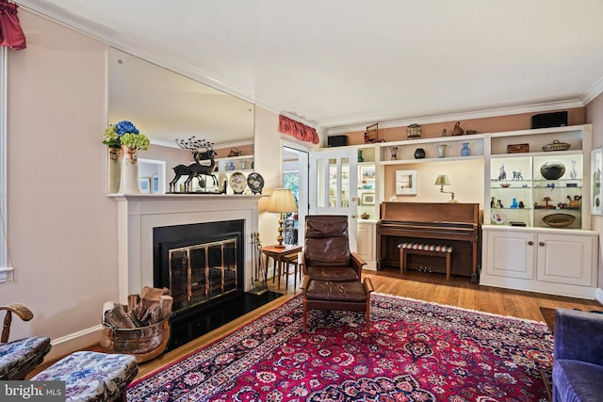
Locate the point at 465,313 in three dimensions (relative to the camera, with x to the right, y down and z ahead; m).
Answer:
(1.78, 1.22, 3.29)

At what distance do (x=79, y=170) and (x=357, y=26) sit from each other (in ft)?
8.14

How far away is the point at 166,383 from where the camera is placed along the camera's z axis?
6.55 ft

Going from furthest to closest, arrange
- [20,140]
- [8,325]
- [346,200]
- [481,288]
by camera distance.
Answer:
[346,200]
[481,288]
[20,140]
[8,325]

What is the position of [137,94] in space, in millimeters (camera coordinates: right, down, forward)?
(-1499, -971, 2768)

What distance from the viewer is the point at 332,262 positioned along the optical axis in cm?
366

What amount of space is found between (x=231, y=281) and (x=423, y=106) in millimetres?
3698

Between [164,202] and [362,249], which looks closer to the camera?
[164,202]

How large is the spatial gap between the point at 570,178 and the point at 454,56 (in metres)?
2.81

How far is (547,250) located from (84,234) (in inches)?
208

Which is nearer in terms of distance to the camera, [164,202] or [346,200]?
[164,202]

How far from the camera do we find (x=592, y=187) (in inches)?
152

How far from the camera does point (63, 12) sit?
2.22 meters

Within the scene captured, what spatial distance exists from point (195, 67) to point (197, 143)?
79cm

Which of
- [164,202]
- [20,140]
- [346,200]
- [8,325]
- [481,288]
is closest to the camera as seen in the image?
[8,325]

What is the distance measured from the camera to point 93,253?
248 cm

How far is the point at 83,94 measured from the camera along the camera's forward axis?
7.90 feet

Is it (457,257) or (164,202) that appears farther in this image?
(457,257)

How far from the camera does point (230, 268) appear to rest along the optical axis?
12.3ft

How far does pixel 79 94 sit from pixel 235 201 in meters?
1.82

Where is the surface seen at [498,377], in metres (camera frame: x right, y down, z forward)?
(1.38, 1.23, 2.12)

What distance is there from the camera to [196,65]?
3.17 m

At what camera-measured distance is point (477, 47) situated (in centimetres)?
276
